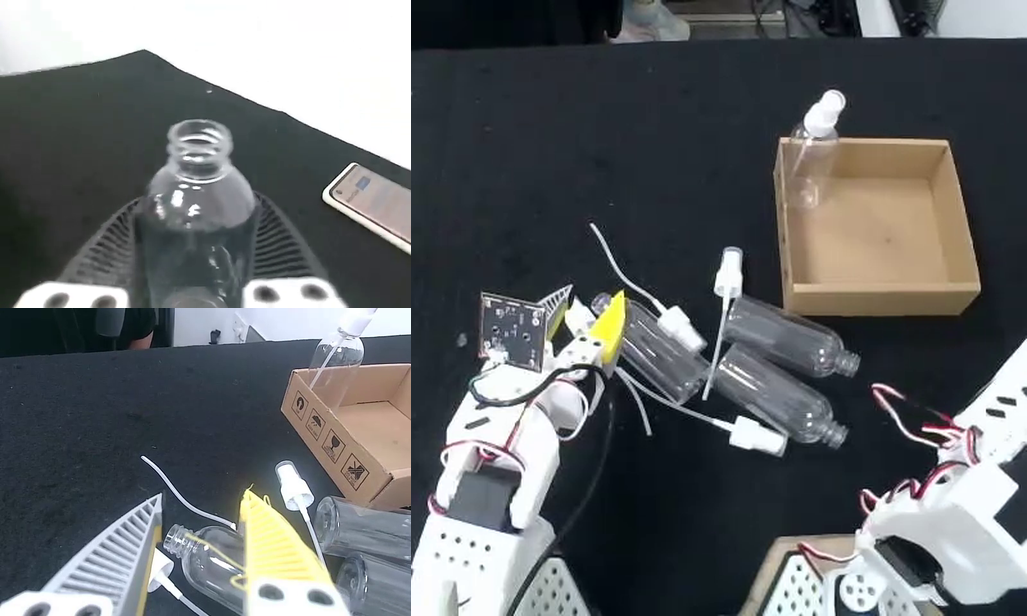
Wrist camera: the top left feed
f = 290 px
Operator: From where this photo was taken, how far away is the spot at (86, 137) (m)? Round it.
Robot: Close to 0.26 m.
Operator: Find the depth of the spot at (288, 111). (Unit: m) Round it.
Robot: Maybe 0.40 m.
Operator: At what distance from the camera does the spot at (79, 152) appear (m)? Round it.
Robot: 0.25 m.
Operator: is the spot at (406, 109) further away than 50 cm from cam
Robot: no
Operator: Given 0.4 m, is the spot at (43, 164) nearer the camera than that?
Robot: yes
